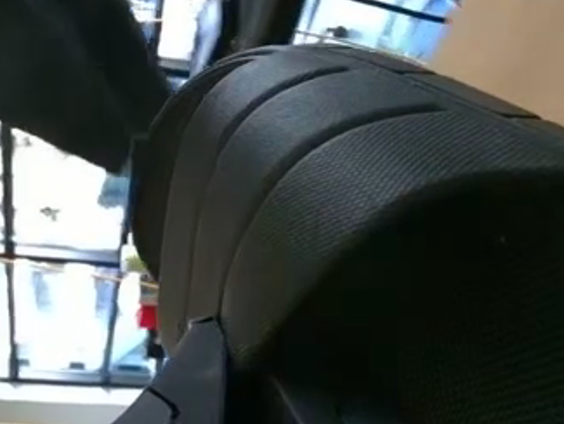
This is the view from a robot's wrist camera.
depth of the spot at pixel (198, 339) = 9.0 cm
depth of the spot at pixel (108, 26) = 20.1 cm
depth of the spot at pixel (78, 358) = 446.0 cm
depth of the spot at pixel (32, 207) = 356.3 cm
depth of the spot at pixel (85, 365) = 451.2 cm
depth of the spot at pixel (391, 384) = 8.8 cm
